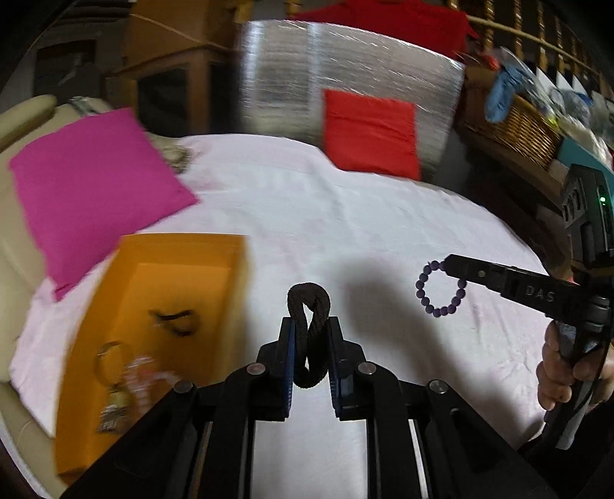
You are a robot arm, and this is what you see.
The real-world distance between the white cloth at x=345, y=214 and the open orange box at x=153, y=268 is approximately 37.0 centimetres.
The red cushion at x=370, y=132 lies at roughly 78.2 centimetres from the camera.
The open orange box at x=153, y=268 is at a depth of 30.9 centimetres.
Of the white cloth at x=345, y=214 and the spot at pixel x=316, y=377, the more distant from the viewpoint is the white cloth at x=345, y=214.
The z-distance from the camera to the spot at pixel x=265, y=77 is 76.7 centimetres.
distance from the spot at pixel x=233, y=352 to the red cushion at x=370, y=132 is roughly 87.8 centimetres
